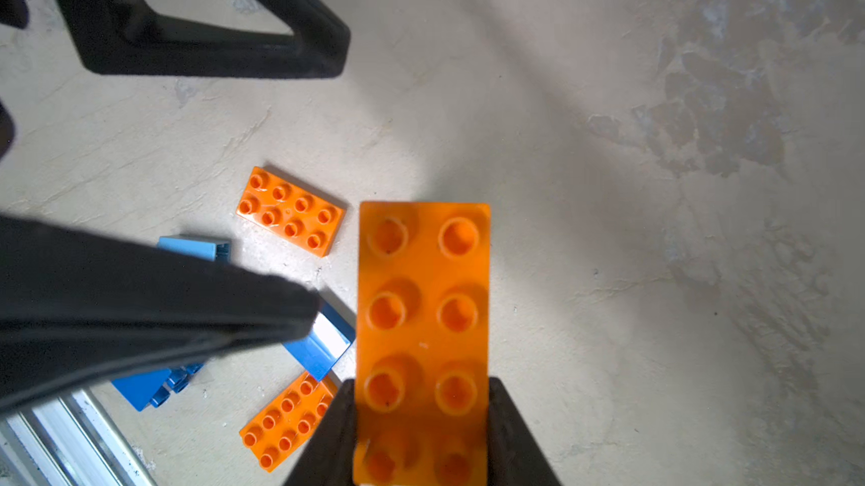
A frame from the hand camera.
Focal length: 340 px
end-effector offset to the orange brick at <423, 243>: right 0 mm / up 42 mm / forward 11 mm
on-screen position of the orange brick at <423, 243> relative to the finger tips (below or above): above
